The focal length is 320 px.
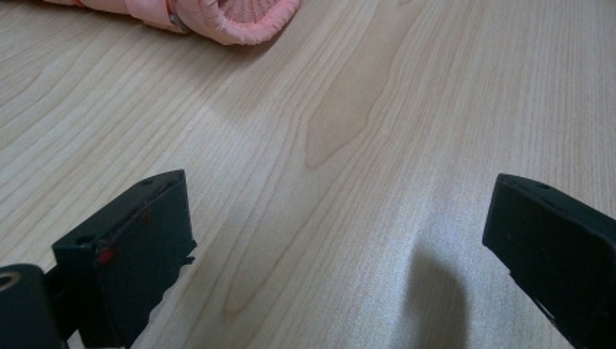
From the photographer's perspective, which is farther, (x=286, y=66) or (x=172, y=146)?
(x=286, y=66)

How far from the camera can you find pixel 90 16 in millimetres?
165

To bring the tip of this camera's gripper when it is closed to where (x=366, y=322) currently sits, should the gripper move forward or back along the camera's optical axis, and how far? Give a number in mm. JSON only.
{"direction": "back", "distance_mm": 19}

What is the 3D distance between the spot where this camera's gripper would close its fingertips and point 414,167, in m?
0.036

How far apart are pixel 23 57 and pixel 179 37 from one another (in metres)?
0.070

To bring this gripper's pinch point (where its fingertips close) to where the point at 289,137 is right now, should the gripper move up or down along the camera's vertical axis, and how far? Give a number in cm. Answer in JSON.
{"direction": "up", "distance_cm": 2.3}

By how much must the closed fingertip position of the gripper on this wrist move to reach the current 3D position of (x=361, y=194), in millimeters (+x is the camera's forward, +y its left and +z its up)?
(4, -10, 0)

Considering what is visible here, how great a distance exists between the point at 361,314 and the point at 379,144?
0.218ft

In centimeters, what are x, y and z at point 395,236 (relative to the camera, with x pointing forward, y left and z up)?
(11.0, -3.1, -2.1)

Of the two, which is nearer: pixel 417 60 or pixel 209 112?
pixel 209 112

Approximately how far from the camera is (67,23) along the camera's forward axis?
16.0 centimetres

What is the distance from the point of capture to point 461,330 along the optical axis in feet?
0.311

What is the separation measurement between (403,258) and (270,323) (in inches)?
1.87

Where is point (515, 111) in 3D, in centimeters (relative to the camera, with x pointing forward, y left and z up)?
(14.5, -9.6, 3.0)

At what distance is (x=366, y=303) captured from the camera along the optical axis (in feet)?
0.320

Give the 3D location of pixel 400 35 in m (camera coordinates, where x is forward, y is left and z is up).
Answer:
(0.170, -0.050, 0.075)

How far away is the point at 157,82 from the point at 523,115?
16.8 centimetres

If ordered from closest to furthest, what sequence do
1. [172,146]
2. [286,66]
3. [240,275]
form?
1. [240,275]
2. [172,146]
3. [286,66]

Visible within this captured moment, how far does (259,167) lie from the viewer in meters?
0.121

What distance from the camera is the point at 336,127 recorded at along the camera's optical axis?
0.440 feet

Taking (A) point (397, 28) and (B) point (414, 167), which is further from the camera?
(A) point (397, 28)

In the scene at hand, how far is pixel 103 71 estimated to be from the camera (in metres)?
0.144

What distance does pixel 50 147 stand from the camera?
4.76 inches

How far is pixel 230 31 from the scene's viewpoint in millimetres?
133

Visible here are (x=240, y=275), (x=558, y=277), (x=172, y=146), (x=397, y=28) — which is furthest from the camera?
(x=397, y=28)

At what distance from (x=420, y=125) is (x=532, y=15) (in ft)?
0.408

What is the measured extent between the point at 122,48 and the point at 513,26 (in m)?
0.213
